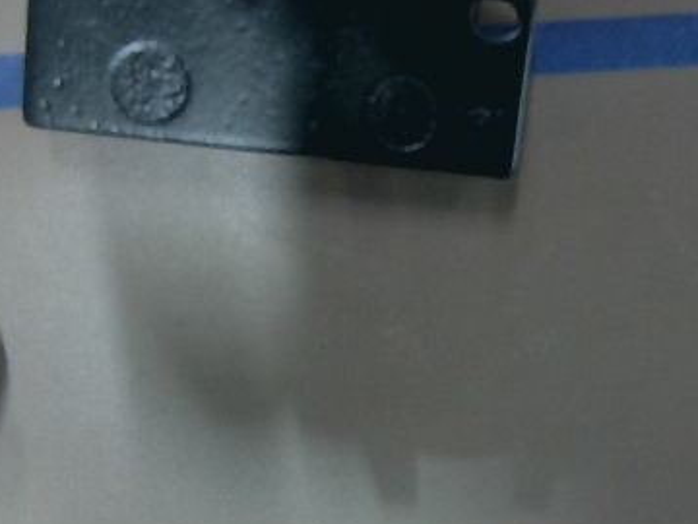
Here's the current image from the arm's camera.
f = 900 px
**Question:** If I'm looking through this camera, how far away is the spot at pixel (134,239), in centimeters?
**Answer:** 17.8

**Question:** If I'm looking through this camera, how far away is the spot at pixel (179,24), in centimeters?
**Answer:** 15.9

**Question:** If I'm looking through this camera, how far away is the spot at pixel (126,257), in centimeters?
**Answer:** 17.8

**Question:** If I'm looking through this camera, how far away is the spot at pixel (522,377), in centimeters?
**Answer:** 18.4

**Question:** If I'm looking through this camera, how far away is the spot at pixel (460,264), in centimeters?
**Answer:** 17.9

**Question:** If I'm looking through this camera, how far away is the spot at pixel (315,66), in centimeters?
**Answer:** 16.1

